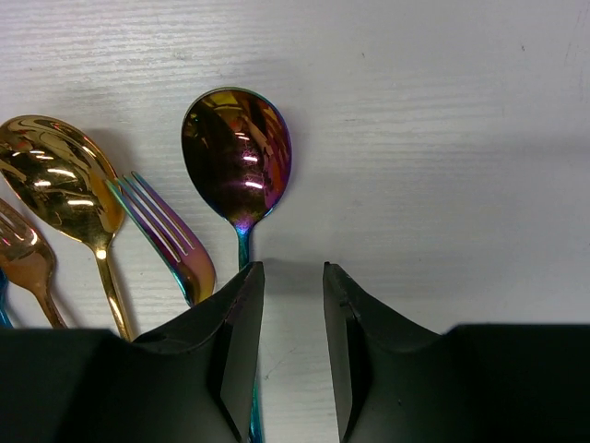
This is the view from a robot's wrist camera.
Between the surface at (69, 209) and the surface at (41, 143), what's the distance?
0.025 m.

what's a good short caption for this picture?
colorful metallic cutlery below a robot gripper

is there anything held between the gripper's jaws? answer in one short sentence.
no, the jaws are open with nothing between them.

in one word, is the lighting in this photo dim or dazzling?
dim

